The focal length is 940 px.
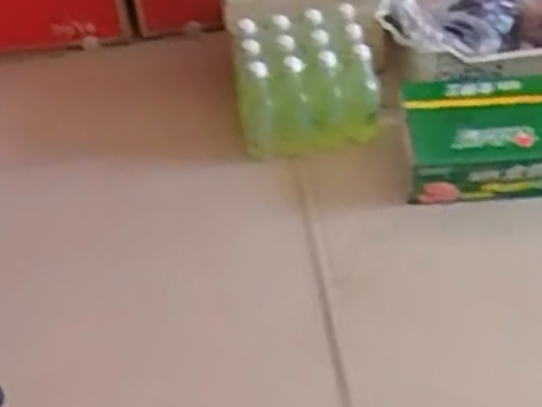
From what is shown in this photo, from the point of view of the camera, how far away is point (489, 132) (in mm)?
1685

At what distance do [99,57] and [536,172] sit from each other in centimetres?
98.0

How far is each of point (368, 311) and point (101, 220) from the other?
62.7 centimetres

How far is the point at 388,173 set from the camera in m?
1.718

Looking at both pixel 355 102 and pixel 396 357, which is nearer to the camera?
pixel 396 357

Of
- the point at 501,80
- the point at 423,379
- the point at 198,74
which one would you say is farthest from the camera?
the point at 198,74

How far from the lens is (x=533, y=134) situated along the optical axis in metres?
1.671

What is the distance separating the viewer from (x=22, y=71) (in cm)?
207.4

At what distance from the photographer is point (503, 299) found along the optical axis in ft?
5.529

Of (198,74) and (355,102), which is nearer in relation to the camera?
(355,102)

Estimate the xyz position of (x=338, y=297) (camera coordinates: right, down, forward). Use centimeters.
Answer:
(12.1, 16.8, 167.7)

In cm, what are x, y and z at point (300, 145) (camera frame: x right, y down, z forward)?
(5.7, -11.1, 178.6)

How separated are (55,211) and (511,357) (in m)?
0.976

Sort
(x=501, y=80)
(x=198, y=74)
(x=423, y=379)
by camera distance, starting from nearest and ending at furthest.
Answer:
(x=423, y=379), (x=501, y=80), (x=198, y=74)

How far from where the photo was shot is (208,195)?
188.3 cm

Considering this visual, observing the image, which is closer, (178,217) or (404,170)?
(404,170)

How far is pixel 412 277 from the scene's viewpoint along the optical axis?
1.722 metres

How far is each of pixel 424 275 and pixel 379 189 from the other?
18.0cm

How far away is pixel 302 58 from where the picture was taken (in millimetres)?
1731

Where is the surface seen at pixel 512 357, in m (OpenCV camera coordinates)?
(0.415, 0.264, 1.599)

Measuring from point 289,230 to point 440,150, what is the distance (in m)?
0.321

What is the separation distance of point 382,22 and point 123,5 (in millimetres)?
585

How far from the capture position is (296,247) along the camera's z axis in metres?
1.773
